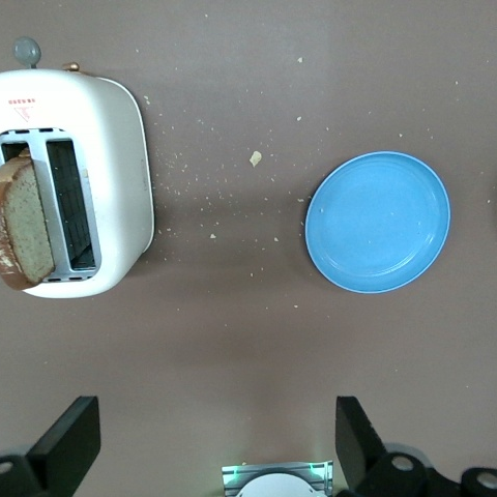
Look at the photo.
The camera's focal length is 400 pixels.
<question>Given the fingertips' 60 centimetres straight-line range, does the toaster lie out of range?</question>
<answer>no</answer>
<question>what's the camera-frame offset from the slice at 11,217 to the toaster at 77,121 (left/right, up/down, forward/back)? Use cm.</question>
<answer>right by 4.1 centimetres, up by 9.0 centimetres, forward by 3.1 centimetres</answer>
